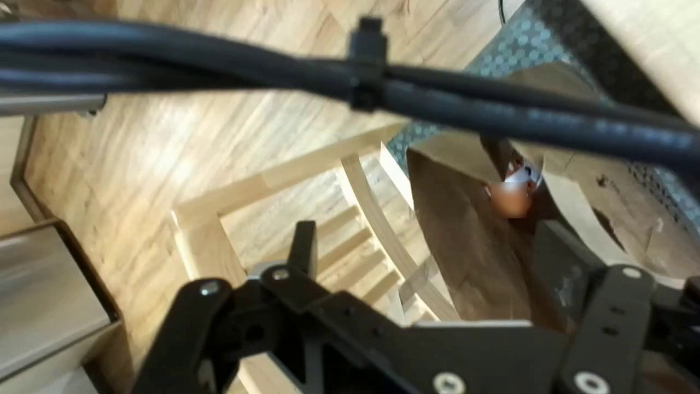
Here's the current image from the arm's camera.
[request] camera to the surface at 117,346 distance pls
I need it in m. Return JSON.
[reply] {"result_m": 3.112}
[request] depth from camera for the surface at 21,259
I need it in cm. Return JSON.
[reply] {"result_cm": 288.5}
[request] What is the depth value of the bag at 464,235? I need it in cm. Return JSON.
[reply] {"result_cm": 42.0}
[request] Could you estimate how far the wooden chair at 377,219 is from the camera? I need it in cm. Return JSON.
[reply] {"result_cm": 69.9}
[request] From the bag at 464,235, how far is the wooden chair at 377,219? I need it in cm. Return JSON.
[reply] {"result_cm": 28.8}
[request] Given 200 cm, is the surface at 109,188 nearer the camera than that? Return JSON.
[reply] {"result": false}
